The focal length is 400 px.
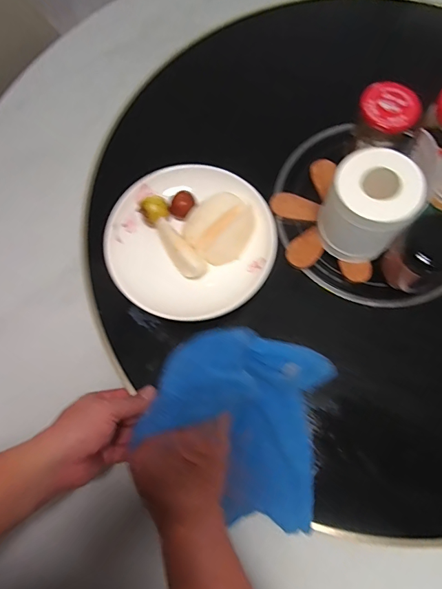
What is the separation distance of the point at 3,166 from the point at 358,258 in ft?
1.847

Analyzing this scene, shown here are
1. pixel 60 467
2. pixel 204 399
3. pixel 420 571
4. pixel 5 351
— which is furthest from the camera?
pixel 5 351

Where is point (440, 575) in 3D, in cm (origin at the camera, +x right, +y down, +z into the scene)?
(26.2, 33.7, 47.9)

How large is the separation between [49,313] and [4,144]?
308 millimetres

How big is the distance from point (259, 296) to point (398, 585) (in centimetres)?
38.5

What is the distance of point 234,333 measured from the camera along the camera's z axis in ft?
1.484

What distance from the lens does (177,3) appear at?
0.729 m

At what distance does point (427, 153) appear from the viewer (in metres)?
0.457

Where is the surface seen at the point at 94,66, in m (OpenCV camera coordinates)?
(-0.223, -0.404, 0.708)

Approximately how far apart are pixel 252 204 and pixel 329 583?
47.7 centimetres

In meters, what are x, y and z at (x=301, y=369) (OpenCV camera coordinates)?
(0.093, 0.087, 0.464)

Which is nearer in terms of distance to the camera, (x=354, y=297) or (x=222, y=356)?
(x=222, y=356)

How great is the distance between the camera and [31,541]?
48.5 centimetres

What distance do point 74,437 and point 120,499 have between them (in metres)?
0.155

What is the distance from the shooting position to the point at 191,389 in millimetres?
433

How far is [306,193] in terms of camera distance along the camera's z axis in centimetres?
55.1

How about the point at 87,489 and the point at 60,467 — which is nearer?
the point at 60,467

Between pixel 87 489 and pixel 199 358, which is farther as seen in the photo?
pixel 87 489

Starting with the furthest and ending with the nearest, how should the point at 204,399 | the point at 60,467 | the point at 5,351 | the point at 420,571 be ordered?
the point at 5,351 > the point at 420,571 > the point at 204,399 > the point at 60,467

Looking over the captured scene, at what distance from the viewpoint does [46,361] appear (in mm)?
569

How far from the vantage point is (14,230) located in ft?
1.974

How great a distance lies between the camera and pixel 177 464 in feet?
1.307

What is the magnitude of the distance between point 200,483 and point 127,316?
0.709ft
